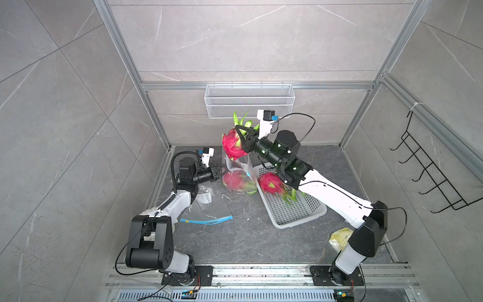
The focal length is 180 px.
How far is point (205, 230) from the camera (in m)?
0.87
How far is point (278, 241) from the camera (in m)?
0.84
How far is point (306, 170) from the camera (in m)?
0.54
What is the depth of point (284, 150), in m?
0.51
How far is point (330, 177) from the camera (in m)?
1.07
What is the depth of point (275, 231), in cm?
86.9
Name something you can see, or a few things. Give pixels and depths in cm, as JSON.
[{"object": "zip-top bag with blue seal", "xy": [208, 207], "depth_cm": 94.3}]
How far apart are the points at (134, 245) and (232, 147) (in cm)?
39.8
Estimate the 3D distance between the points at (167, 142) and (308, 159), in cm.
92.9
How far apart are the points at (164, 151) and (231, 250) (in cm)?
81.8
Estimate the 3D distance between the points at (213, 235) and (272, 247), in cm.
27.3
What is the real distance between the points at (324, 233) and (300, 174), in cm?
49.7
